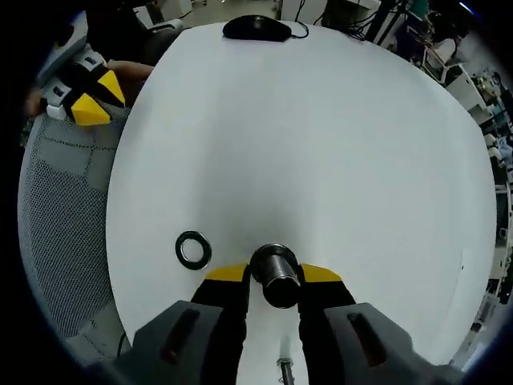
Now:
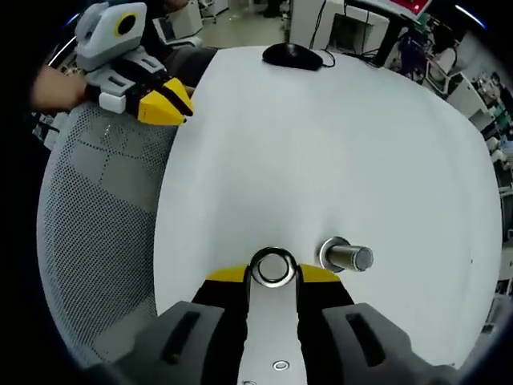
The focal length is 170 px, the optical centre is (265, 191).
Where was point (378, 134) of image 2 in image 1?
[355, 111]
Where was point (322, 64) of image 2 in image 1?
[291, 35]
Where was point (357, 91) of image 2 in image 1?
[332, 63]
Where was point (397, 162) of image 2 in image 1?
[379, 147]
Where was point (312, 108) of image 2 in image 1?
[268, 82]
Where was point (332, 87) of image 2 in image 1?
[300, 58]
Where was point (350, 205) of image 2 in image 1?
[306, 202]
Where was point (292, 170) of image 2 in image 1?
[231, 157]
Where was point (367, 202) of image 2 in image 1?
[331, 198]
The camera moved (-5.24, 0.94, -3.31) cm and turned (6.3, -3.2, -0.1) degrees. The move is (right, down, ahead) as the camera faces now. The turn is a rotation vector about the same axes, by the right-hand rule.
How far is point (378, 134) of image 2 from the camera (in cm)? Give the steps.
Same point in image 1: (355, 111)
Lens distortion: too large to triangulate
Estimated depth ≈ 19.9 cm
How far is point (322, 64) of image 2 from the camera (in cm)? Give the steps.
Same point in image 1: (291, 35)
Lens distortion: too large to triangulate
Estimated depth ≈ 23.9 cm
